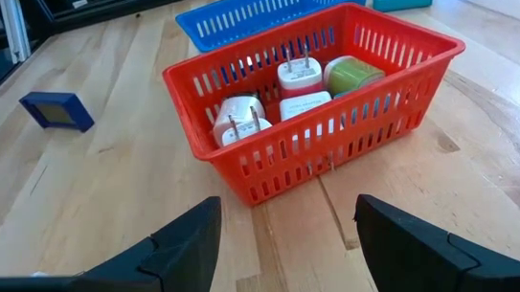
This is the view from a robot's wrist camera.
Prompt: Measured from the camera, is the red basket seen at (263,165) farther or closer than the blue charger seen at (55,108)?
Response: closer

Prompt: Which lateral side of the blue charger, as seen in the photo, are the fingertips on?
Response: right

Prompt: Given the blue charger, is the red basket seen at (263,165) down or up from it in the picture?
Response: down

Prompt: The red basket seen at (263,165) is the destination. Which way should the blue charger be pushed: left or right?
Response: right

